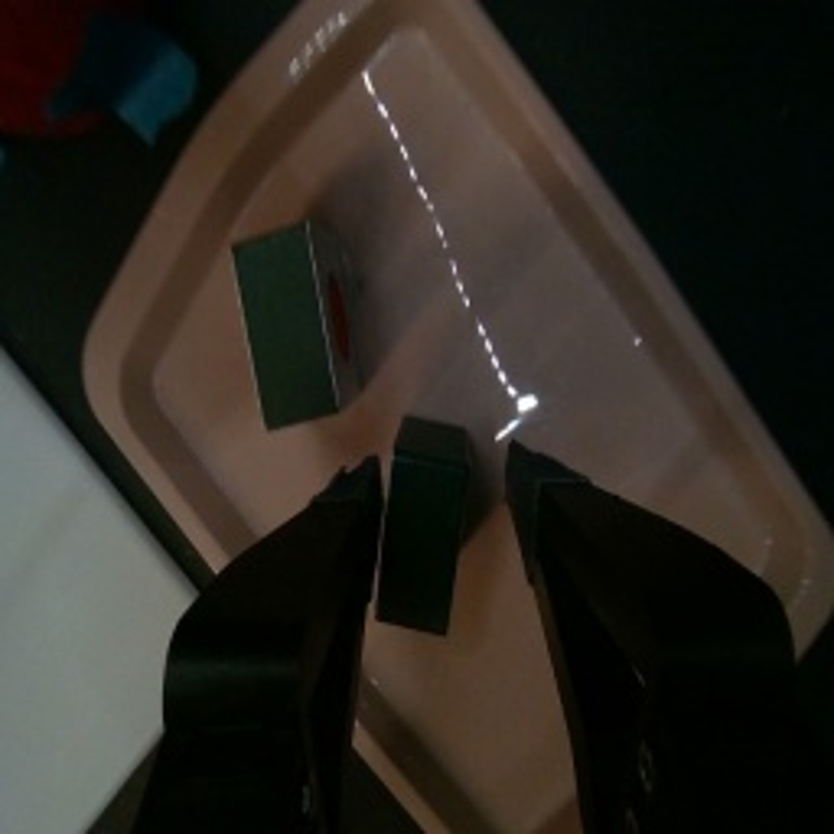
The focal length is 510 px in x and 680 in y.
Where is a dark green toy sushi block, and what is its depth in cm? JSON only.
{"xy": [434, 522], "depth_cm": 13.0}
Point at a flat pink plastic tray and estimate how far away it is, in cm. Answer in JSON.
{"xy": [620, 327], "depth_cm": 16.2}
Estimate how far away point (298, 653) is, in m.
0.071
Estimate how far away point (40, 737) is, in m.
0.179
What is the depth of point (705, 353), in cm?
15.5
